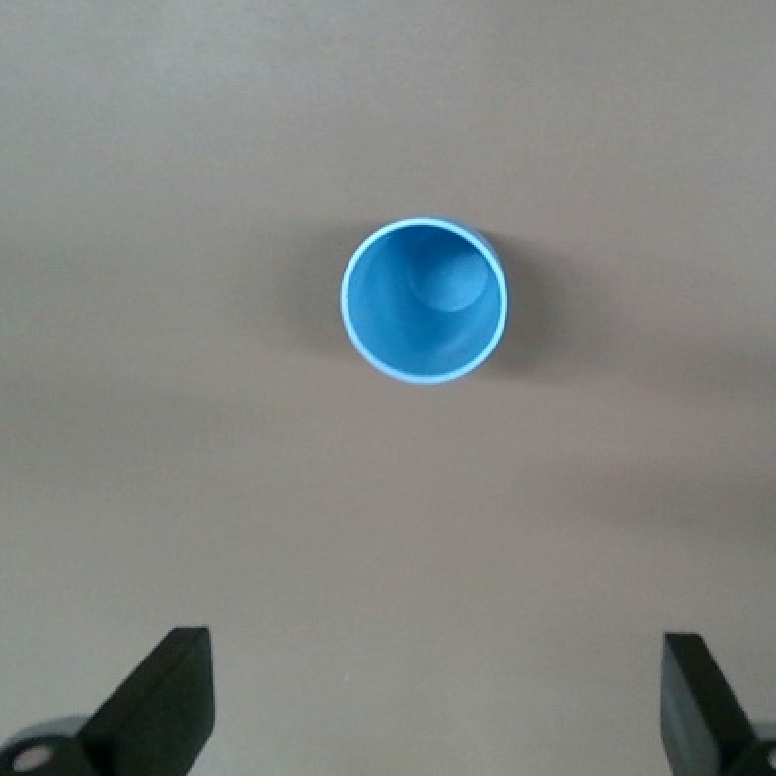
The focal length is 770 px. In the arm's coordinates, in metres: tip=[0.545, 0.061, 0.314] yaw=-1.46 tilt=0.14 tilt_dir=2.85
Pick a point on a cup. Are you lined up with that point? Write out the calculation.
Cup: at (425, 281)
Spot straight below the gripper: (500, 343)
Gap right in the picture ≈ -0.044 m
Gap up in the picture ≈ 0.040 m
Picture right, in the arm's axes = (cos(yaw), sin(yaw)) = (cos(-1.46), sin(-1.46)) = (0.111, -0.994)
Picture up, in the arm's axes = (-sin(yaw), cos(yaw)) = (0.994, 0.111)
Move = gap right × picture right + gap up × picture up = -0.044 × (0.111, -0.994) + 0.040 × (0.994, 0.111) = (0.035, 0.048) m
Goal = tip + move = (0.545, 0.061) + (0.035, 0.048) = (0.580, 0.109) m
Length of the move = √(0.035² + 0.048²) = 0.059 m
Lined up (within 0.02 m)? 0.059 ≥ 0.02, so no
